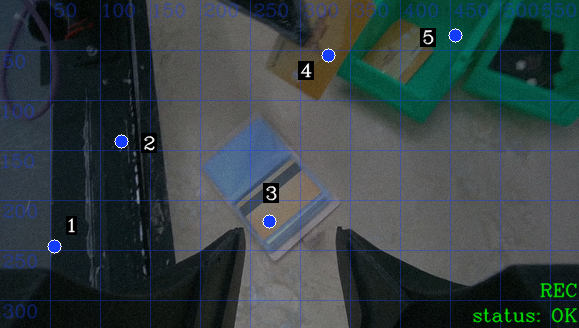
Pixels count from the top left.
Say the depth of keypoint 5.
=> 39.2 cm.
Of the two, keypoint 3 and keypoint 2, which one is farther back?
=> Keypoint 2.
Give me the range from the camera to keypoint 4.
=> 22.1 cm.
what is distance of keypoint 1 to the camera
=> 35.6 cm.
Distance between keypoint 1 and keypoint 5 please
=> 57.8 cm.
